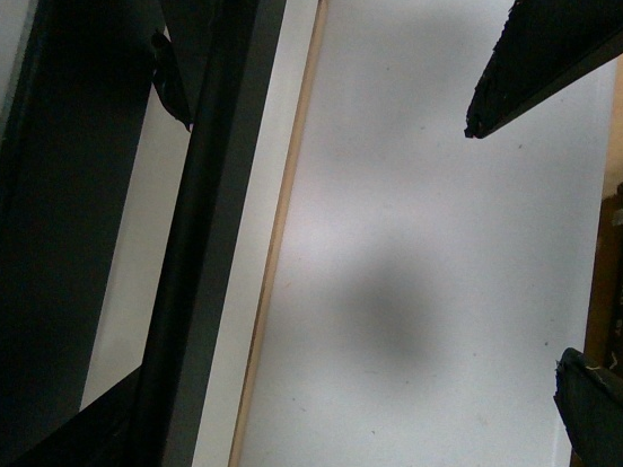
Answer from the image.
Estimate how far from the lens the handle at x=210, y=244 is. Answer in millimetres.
About 68 millimetres.
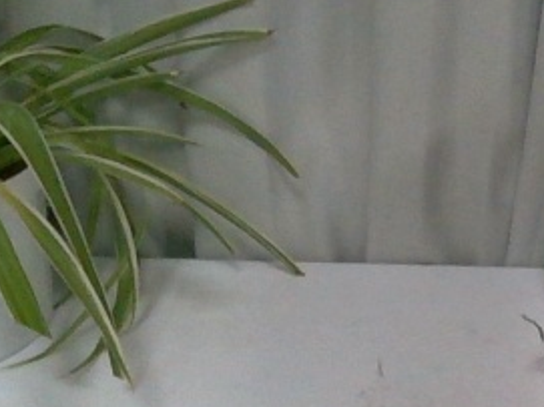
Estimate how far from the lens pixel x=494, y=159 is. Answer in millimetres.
About 596 millimetres.
